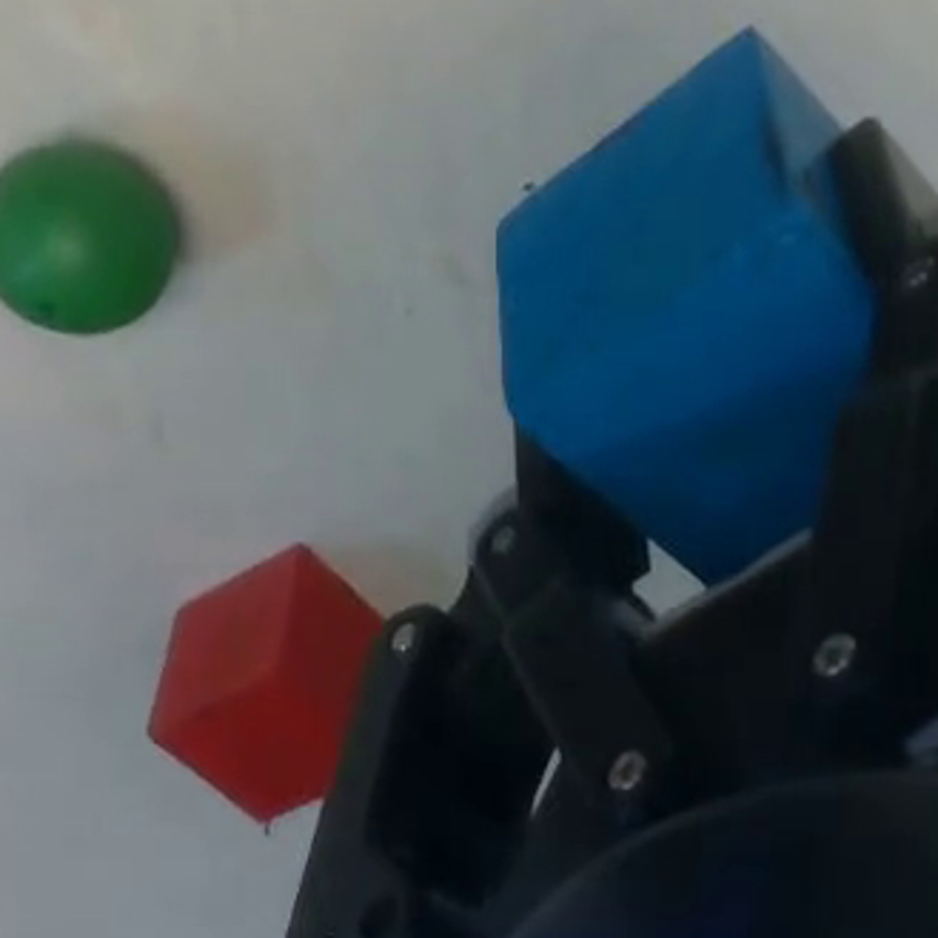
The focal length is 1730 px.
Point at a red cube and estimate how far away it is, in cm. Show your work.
Location: (266, 677)
Endpoints: (223, 795), (301, 545)
Size in the image = √((301 − 223)² + (795 − 545)²) = 262 px
Real size ≈ 7.4 cm
Depth = focal length × real size ÷ size in the image = 1730 × 7.4 ÷ 262 = 48.9 cm
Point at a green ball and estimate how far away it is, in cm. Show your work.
Location: (78, 232)
Endpoints: (24, 315), (131, 153)
Size in the image = √((131 − 24)² + (315 − 153)²) = 194 px
Real size ≈ 4.4 cm
Depth = focal length × real size ÷ size in the image = 1730 × 4.4 ÷ 194 = 39.2 cm
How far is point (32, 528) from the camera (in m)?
0.494
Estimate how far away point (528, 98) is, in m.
0.394
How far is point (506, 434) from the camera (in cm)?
46.4
